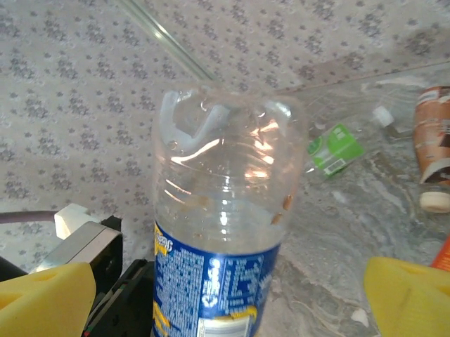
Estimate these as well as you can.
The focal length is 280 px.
If the brown-labelled bottle located at 432,140's image x-coordinate (increasing rightward) were mistakenly reported using the green-labelled bottle located at 334,149's, would the value be too large or too small?

Too small.

Which way would a fan aimed from the brown-labelled bottle located at 432,140 at the green-labelled bottle located at 334,149 push the air, right or left as seen by the camera?

Left.

